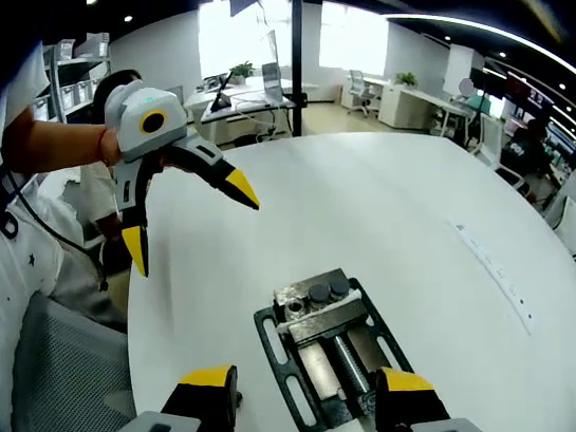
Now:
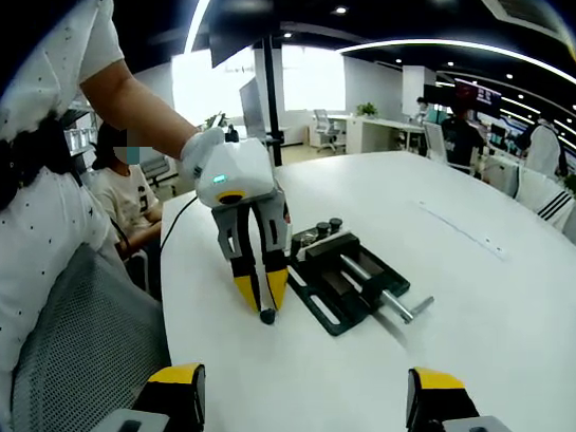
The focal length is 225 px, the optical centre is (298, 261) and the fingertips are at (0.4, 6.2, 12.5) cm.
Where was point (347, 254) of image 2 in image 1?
[345, 334]
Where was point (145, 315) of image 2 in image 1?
[109, 352]
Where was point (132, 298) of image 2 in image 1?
[93, 338]
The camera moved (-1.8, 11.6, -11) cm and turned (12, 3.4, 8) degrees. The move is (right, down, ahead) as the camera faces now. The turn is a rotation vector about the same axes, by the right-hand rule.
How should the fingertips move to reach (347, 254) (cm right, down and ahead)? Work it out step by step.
In image 1: (345, 334)
Lens distortion: small
With the camera's turn undone = (345, 334) rotated by (-12, -3.4, -8) degrees = (349, 382)
Disparity in y = 382 - 254 = 128 px
Pixels from centre = 382 - 261 = 121 px
Depth = (focal length * move down - pixels from centre * move ahead) / disparity = (225 * 11.6 - 121 * (-11)) / 128 = (2610 - (-1331)) / 128 = 3941 / 128 = 30.8 cm
Right of the camera = (x - centre x) * depth / focal length = (347 - 298) * 30.8 / 225 = 6.7 cm
Down from the camera = (y - centre y) * depth / focal length = (254 - 261) * 30.8 / 225 = -1.0 cm
Offset = (right, down, depth) - fingertips = (6.7, -1.0, 30.8) - (0.4, 6.2, 12.5) = (6.3, -7.2, 18.3) cm
Between the fingers? no
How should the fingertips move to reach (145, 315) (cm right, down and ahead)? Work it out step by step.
In image 1: (109, 352)
Lens distortion: too large to triangulate
Estimated depth ≈ 25.6 cm
Right of the camera ≈ -21.5 cm
Down from the camera ≈ 7.6 cm
Offset = (right, down, depth) - fingertips = (-21.5, 7.6, 25.6) - (0.4, 6.2, 12.5) = (-21.9, 1.4, 13.1) cm
Between the fingers? no
